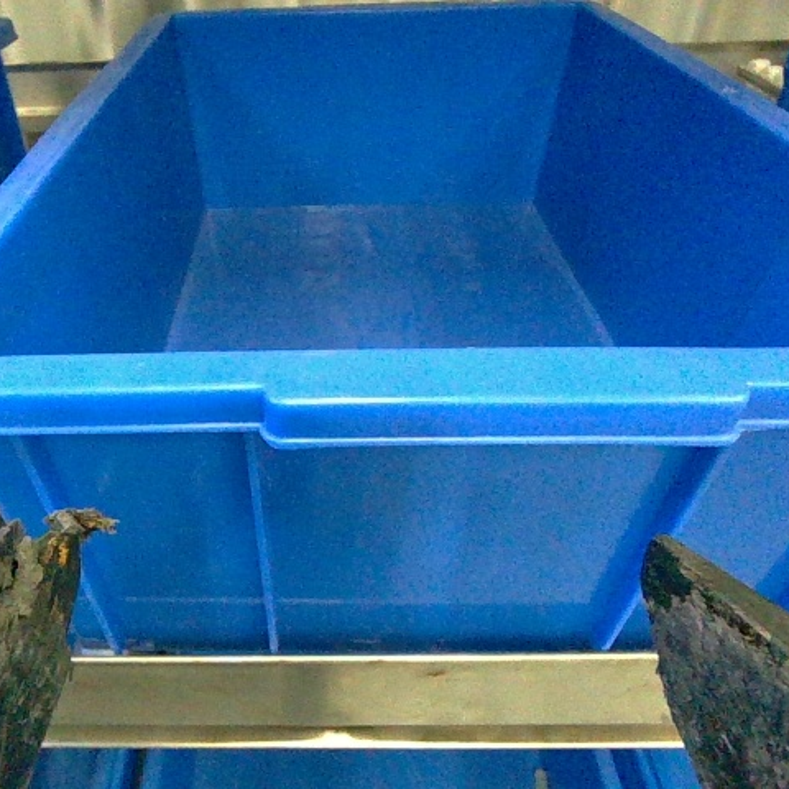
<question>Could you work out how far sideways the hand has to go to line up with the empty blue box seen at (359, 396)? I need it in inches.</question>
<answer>Right: 0.2 inches</answer>
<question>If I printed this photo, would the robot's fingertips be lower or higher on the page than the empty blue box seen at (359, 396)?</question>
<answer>Lower</answer>
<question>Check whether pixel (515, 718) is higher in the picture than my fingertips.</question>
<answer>No</answer>
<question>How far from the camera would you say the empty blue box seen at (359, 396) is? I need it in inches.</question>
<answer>6.2 inches</answer>
